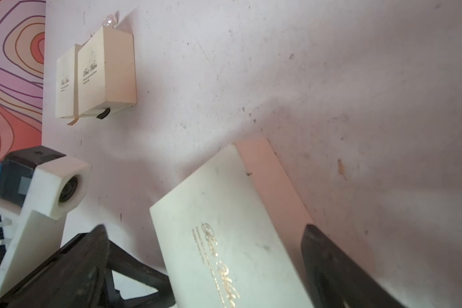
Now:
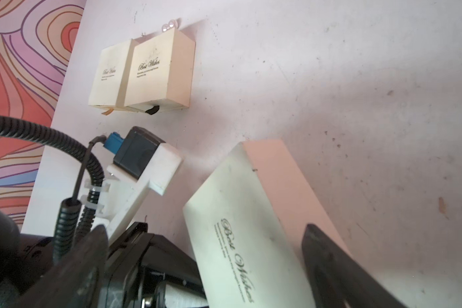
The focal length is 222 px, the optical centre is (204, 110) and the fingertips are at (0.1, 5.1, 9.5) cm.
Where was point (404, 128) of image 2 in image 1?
[305, 92]
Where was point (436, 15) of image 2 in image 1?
out of view
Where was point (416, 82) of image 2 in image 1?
[312, 40]
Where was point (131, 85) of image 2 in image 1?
[80, 92]
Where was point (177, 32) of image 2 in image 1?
[107, 30]
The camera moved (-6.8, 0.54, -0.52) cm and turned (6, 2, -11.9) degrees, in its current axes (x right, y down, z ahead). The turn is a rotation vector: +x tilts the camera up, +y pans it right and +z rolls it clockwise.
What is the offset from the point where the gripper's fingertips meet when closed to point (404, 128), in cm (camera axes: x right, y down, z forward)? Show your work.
In image 1: (305, 92)
Lens distortion: small
Without the rotation = (305, 92) rotated by (-6, -2, 11.9) degrees = (295, 135)
Disparity in x = 295 - 404 = -109 px
Pixels from centre = 295 - 204 = 91 px
Depth = (focal length * move right - pixels from centre * move ahead) / disparity = (222 * (-6.8) - 91 * (-0.52)) / (-109) = (-1509.6 - (-47.32)) / (-109) = -1462.28 / (-109) = 13.4 cm
Right of the camera = (x - centre x) * depth / focal length = (404 - 204) * 13.4 / 222 = 12.1 cm
Down from the camera = (y - centre y) * depth / focal length = (128 - 110) * 13.4 / 222 = 1.1 cm
Offset = (right, down, depth) - fingertips = (12.1, 1.1, 13.4) - (0.1, 5.1, 9.5) = (12.0, -4.0, 3.9) cm
Would the fingertips close on that exact spot? no
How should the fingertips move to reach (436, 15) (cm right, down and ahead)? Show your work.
In image 1: out of view, so can't triangulate
Estimated depth ≈ 13.7 cm
Right of the camera ≈ 14.4 cm
Down from the camera ≈ -5.5 cm
Offset = (right, down, depth) - fingertips = (14.4, -5.5, 13.7) - (0.1, 5.1, 9.5) = (14.3, -10.6, 4.2) cm
Would the fingertips close on that exact spot? no
